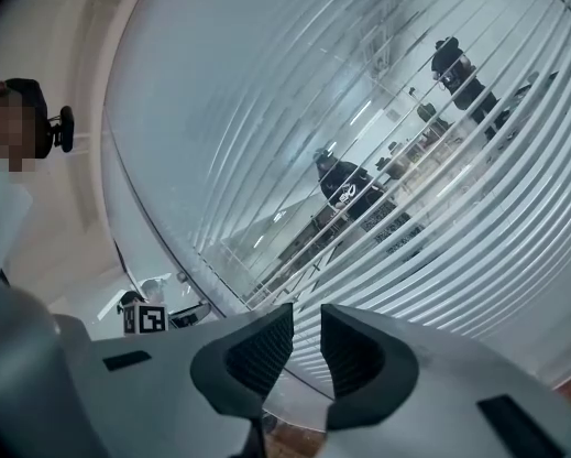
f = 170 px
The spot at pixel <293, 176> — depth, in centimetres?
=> 22.1 centimetres
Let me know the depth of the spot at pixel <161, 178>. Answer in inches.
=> 15.0 inches
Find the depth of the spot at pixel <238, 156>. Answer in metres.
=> 0.252 metres
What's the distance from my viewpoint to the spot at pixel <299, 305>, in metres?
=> 0.300 metres
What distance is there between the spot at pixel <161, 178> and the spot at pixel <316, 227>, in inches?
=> 16.7 inches
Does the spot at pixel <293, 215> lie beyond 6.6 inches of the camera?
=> Yep
